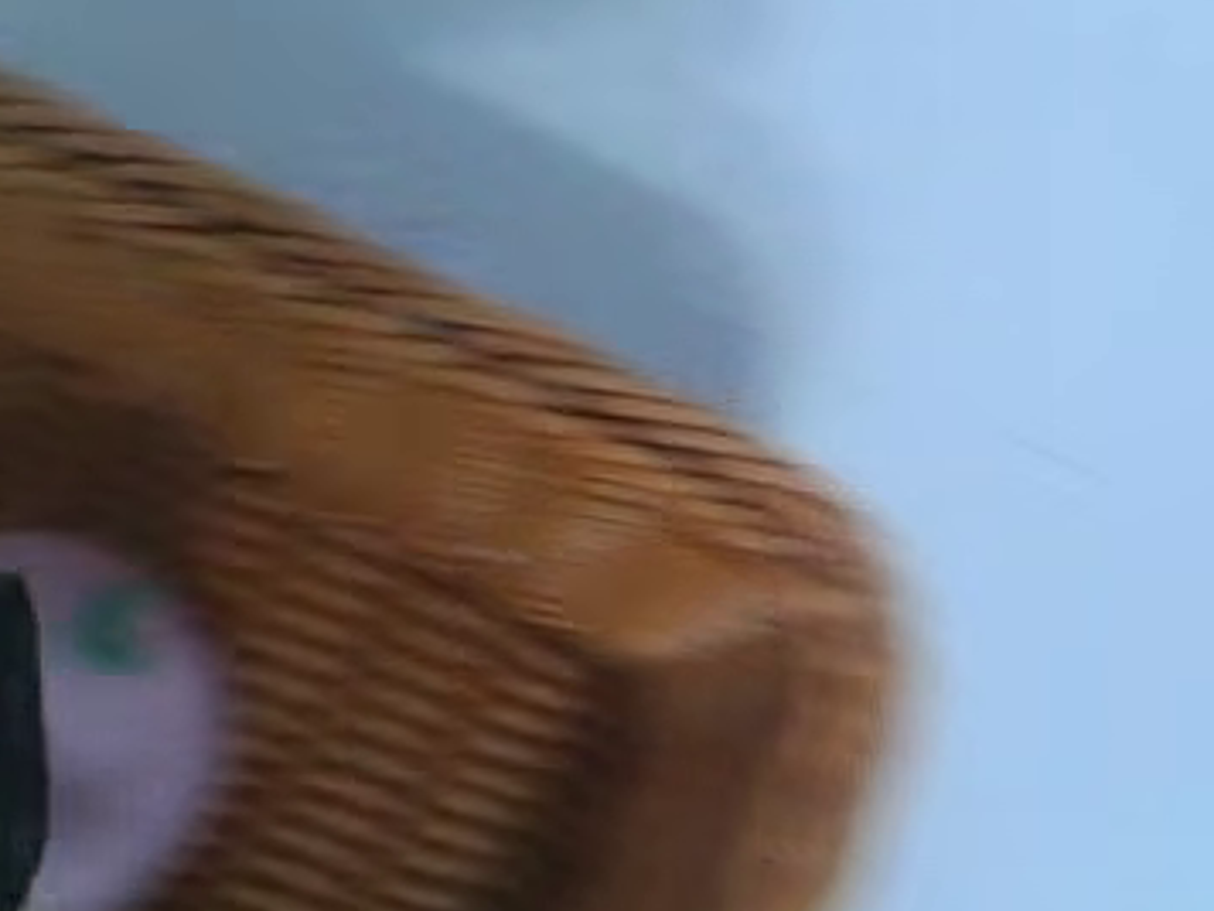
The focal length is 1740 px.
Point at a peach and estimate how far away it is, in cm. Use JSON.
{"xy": [124, 738], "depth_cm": 30.6}
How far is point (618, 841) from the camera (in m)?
0.310
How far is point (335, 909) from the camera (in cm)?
31.0
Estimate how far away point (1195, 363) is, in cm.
32.5
